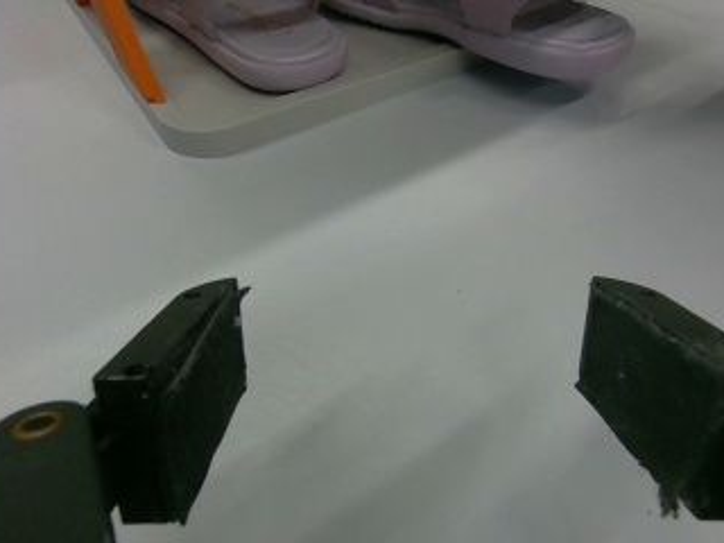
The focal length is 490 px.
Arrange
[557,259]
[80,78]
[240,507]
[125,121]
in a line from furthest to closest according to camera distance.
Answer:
[80,78], [125,121], [557,259], [240,507]

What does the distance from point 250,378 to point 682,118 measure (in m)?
0.222

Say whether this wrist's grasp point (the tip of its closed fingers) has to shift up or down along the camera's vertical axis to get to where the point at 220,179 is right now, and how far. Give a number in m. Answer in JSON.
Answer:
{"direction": "up", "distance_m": 0.042}

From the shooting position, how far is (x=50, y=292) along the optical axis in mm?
150

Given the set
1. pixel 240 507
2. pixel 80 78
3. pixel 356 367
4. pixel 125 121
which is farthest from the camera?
pixel 80 78

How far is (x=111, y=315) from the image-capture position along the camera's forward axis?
14.5 centimetres

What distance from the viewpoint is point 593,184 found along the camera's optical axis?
0.189 m

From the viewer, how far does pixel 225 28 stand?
0.206 meters

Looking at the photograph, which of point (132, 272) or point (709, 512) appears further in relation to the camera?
point (132, 272)

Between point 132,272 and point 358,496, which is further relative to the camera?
point 132,272

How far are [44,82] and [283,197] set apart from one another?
0.139 m

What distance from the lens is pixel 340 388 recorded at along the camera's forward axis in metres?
0.132

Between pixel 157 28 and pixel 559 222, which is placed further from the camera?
pixel 157 28

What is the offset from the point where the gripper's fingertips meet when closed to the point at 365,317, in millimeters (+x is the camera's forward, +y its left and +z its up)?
(33, 12, -6)

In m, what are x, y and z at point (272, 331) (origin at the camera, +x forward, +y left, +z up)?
(0.143, 0.026, -0.017)

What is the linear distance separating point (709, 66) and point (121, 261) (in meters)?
0.298

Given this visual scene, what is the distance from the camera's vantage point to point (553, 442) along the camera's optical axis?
123 mm

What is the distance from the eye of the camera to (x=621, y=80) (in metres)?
0.242

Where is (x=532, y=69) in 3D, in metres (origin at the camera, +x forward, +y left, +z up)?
(0.207, -0.073, 0.087)

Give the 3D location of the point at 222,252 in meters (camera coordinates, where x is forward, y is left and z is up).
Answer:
(0.162, 0.045, 0.006)

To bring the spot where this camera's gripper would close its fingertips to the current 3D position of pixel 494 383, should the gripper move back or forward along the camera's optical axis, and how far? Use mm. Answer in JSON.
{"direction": "forward", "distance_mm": 20}

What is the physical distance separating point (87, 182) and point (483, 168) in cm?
14.9

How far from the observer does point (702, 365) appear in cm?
6.4

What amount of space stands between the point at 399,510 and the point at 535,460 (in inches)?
1.42

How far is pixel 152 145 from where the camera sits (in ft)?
0.646

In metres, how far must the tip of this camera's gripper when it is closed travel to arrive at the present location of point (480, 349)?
0.037

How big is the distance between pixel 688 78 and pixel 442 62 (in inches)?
5.14
